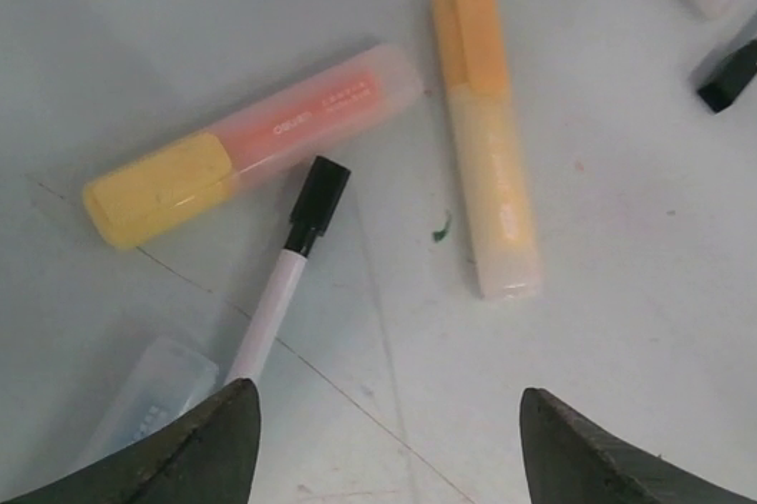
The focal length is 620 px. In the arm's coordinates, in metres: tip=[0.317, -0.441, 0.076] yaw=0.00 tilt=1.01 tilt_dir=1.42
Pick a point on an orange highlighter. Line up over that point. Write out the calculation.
Orange highlighter: pixel (501, 211)
Going straight down, the gripper lands at: (344, 400)
Error right in the picture: about 0.053 m
Error up in the picture: about 0.065 m
Picture right, in the arm's axes = (cos(yaw), sin(yaw)) = (cos(0.00), sin(0.00)) = (1.000, 0.000)
Picture up, in the arm's axes = (-sin(yaw), cos(yaw)) = (0.000, 1.000)
Move = error right * picture right + error up * picture up = 0.053 * (1.000, 0.000) + 0.065 * (0.000, 1.000) = (0.053, 0.065) m
New position = tip + move = (0.317, -0.441) + (0.053, 0.065) = (0.370, -0.376) m
Distance to move = sqrt(0.053^2 + 0.065^2) = 0.084 m
Lined up before the move (within 0.02 m)? 0.084 >= 0.02, so no
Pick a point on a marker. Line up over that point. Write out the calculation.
Marker: pixel (328, 176)
Going straight down, the gripper lands at: (344, 400)
Error right in the picture: about -0.008 m
Error up in the picture: about 0.074 m
Picture right, in the arm's axes = (cos(yaw), sin(yaw)) = (cos(0.00), sin(0.00)) = (1.000, 0.000)
Picture up, in the arm's axes = (-sin(yaw), cos(yaw)) = (0.000, 1.000)
Move = error right * picture right + error up * picture up = -0.008 * (1.000, 0.000) + 0.074 * (0.000, 1.000) = (-0.008, 0.074) m
New position = tip + move = (0.317, -0.441) + (-0.008, 0.074) = (0.309, -0.367) m
Distance to move = sqrt((-0.008)^2 + 0.074^2) = 0.074 m
Lined up before the move (within 0.02 m)? 0.074 >= 0.02, so no
